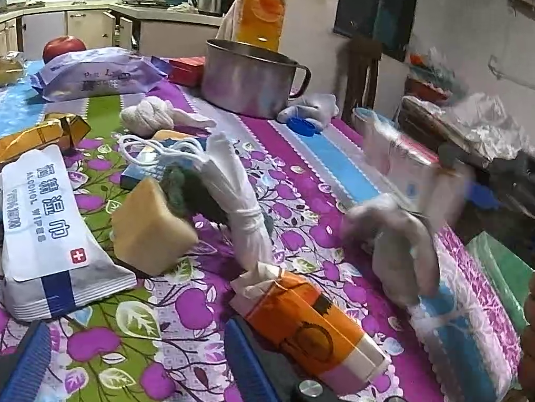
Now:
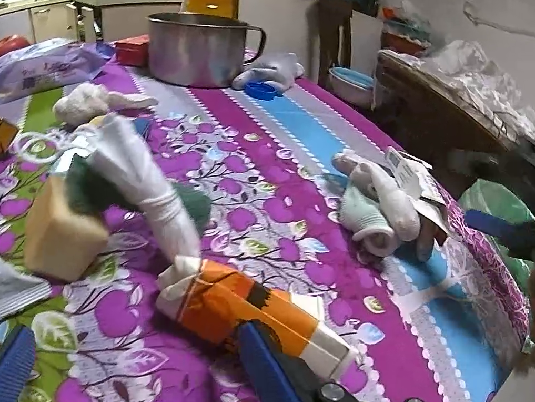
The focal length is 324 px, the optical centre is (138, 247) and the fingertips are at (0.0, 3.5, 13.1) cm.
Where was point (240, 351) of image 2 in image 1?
[296, 351]
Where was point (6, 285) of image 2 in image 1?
[99, 271]
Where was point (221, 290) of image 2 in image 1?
[293, 295]
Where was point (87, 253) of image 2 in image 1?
[174, 252]
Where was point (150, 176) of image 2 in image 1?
[245, 190]
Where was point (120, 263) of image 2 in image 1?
[195, 265]
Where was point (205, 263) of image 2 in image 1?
[283, 271]
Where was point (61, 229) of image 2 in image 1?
[163, 227]
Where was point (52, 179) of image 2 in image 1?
[151, 181]
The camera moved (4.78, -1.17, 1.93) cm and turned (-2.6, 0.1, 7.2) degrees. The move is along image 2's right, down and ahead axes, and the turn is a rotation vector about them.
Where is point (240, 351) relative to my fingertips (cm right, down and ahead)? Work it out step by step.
Match in image 1: (296, 351)
Lens distortion: too large to triangulate
Depth ≈ 11.9 cm
Right of the camera ≈ 4.0 cm
Down from the camera ≈ 4.1 cm
From the fingertips = (right, down, depth) - fingertips = (4.0, 4.1, 11.9) - (0.0, 3.5, 13.1) = (4.0, 0.6, -1.2) cm
Would closing now pinch that exact spot? maybe
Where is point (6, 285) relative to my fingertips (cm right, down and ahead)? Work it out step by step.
Match in image 1: (99, 271)
Lens distortion: too large to triangulate
Depth ≈ 15.4 cm
Right of the camera ≈ -6.8 cm
Down from the camera ≈ 1.9 cm
From the fingertips = (right, down, depth) - fingertips = (-6.8, 1.9, 15.4) - (0.0, 3.5, 13.1) = (-6.8, -1.6, 2.3) cm
Would closing now pinch that exact spot? no
